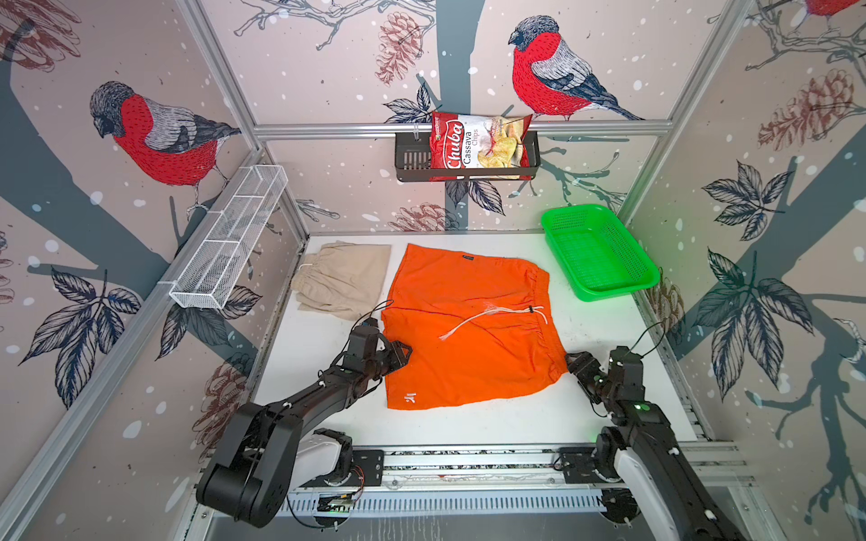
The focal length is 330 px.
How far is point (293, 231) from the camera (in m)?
1.22
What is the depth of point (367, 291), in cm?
104.9
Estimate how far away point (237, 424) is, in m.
0.44
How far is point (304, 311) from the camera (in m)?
1.02
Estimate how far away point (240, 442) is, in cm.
43.2
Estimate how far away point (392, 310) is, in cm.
99.2
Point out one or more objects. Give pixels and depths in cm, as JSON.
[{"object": "green plastic basket", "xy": [585, 242], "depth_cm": 121.0}]
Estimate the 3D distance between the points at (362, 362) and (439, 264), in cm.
50.3
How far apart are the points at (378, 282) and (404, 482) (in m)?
0.56
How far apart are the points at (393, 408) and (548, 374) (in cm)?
41.2
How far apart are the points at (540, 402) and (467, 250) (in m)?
0.56
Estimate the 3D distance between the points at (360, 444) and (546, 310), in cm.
62.5
